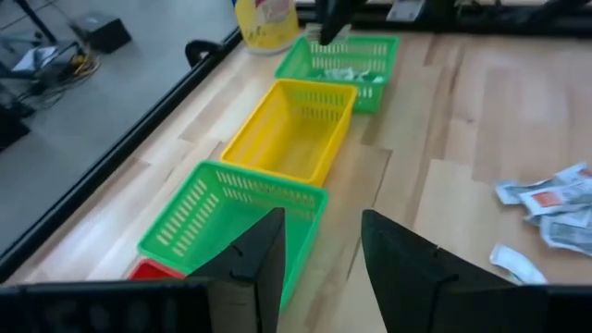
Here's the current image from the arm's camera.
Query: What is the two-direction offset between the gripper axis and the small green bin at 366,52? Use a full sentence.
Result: Lining up the fingers on the small green bin at 366,52 means moving them 0.090 meters right and 0.068 meters up.
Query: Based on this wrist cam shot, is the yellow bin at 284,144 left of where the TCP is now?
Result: yes
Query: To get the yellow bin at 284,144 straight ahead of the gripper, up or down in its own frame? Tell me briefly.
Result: Go down.
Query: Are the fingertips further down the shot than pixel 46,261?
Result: No.
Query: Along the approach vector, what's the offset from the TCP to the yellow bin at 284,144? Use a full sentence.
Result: The along-axis distance from the fingertips to the yellow bin at 284,144 works out to 0.290 meters.
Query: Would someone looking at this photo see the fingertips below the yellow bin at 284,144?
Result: Yes.
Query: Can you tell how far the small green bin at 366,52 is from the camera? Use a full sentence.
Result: From where the picture was taken, the small green bin at 366,52 is about 0.445 meters away.
